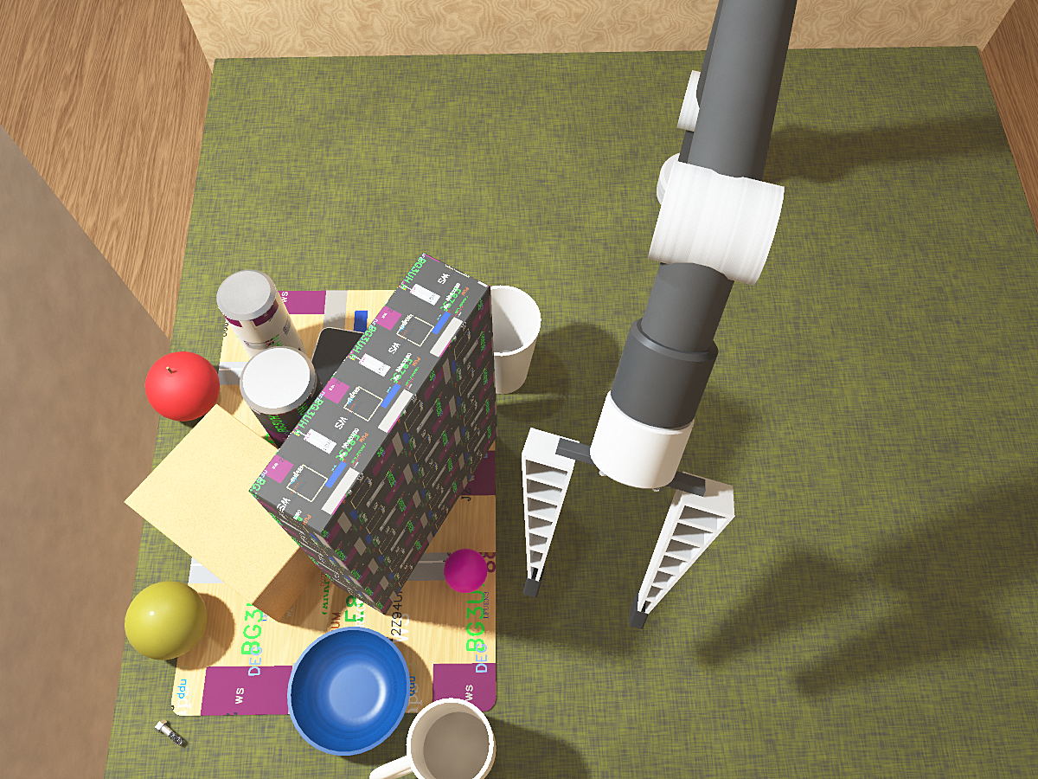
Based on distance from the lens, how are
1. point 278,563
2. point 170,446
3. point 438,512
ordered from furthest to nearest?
point 170,446 → point 438,512 → point 278,563

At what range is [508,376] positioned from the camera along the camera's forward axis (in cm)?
83.6

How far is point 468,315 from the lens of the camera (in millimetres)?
593

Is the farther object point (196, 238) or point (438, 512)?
point (196, 238)

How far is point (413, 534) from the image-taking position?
74.2 cm

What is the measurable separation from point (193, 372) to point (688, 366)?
0.526 metres

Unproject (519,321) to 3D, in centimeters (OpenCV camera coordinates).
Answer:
(0.0, -6.6, 84.6)

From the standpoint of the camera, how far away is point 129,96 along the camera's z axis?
2250 millimetres

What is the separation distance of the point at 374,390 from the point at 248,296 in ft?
0.874

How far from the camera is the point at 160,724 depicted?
29.38 inches

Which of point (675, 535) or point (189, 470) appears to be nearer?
point (675, 535)

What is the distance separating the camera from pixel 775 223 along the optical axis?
1.476ft

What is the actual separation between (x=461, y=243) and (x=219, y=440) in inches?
13.66

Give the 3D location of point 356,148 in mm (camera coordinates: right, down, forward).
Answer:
(-190, -282, 1014)

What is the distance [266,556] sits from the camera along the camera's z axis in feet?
2.380

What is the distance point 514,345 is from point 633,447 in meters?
0.381

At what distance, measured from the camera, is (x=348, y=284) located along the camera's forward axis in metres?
0.938
